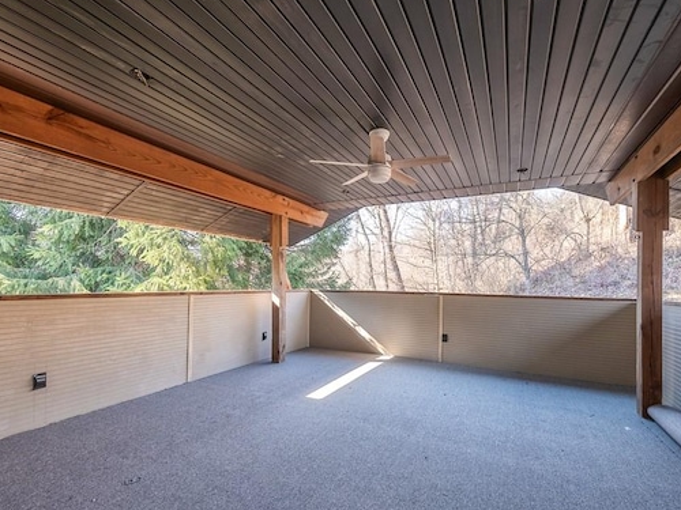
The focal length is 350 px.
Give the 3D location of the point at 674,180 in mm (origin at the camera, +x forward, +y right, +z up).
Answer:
(3529, 3610, 808)

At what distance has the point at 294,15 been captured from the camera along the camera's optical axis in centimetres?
168

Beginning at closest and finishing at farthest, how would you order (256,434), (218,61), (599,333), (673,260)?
(218,61), (256,434), (599,333), (673,260)

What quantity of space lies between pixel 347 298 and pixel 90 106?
14.2 ft

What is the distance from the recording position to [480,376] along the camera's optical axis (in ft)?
14.5

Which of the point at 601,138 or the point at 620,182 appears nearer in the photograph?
the point at 601,138

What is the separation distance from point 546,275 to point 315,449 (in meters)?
8.71

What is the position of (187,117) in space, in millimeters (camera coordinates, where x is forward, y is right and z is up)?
(2815, -1208, 1094)

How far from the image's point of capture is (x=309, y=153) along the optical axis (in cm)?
350

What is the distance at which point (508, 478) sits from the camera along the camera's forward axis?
84.3 inches

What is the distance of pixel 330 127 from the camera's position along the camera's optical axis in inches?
115

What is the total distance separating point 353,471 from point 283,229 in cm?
362

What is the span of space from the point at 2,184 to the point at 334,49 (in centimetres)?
380

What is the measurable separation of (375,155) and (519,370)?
362 centimetres

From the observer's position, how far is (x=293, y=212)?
5.33 metres

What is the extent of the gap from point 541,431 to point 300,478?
6.48 ft

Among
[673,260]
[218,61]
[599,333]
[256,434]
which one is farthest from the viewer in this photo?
[673,260]

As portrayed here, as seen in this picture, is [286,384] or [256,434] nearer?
[256,434]

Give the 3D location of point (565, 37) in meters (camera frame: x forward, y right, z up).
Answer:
(1.70, 1.16, 1.12)

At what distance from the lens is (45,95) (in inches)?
101

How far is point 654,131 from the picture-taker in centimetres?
268

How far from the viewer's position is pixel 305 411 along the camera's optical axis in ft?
10.8
